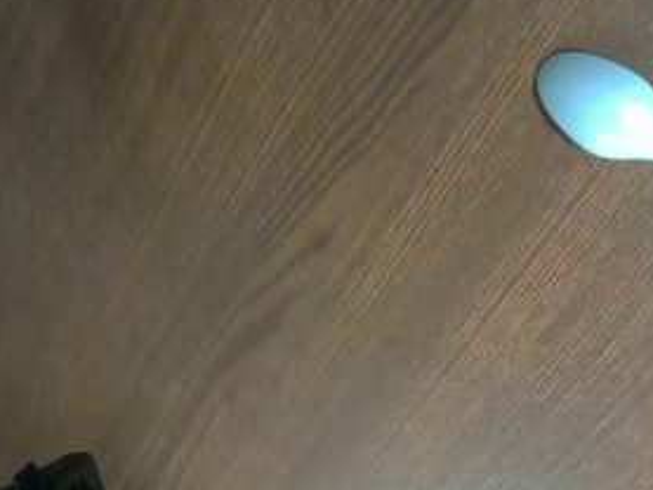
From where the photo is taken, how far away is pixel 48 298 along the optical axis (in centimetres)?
38.3

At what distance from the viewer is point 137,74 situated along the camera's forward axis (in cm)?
32.7

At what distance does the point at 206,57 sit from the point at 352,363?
145 millimetres

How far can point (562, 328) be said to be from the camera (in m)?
0.32

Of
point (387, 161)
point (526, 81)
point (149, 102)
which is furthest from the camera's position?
point (149, 102)

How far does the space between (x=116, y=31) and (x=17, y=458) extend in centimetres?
23.1

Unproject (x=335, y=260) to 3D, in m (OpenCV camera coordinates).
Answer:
(0.006, 0.006, 0.333)

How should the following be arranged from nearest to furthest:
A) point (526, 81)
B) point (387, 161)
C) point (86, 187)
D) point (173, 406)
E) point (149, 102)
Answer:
point (526, 81)
point (387, 161)
point (149, 102)
point (86, 187)
point (173, 406)

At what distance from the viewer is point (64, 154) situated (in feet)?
1.15

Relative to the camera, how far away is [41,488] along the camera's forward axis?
0.295ft

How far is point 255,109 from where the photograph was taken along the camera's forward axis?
0.32m

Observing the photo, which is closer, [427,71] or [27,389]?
[427,71]

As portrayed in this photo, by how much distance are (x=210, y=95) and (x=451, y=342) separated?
0.14 meters

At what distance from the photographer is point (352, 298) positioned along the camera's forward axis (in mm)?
337

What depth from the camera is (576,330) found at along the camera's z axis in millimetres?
313

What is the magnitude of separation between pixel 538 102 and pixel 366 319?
0.12 m

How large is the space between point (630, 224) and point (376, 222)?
4.11 inches

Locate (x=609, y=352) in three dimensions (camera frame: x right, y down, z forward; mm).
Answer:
(121, 46, 313)

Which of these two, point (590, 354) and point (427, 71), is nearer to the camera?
point (427, 71)

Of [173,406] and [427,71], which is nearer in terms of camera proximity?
[427,71]

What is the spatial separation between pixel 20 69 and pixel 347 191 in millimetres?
144

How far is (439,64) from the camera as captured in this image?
11.36 inches

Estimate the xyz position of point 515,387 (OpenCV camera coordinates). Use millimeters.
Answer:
(84, 63, 332)
